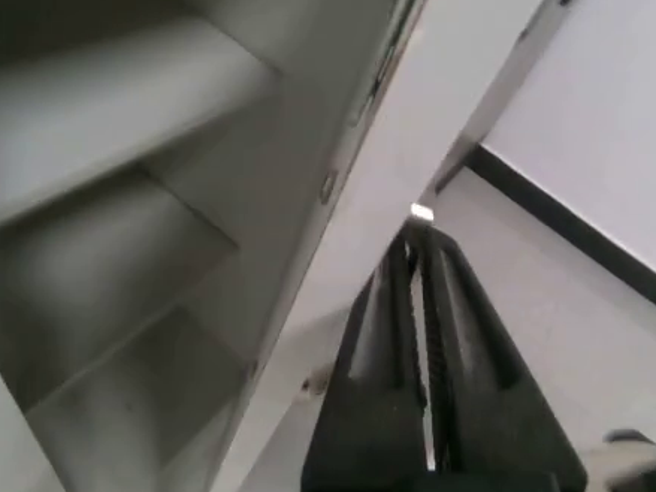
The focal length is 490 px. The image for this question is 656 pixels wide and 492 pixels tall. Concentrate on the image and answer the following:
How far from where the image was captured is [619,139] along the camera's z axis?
3.173 ft

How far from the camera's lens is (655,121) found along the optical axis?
93.1 centimetres

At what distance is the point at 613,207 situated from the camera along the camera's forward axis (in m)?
1.011

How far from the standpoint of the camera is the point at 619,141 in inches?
38.15
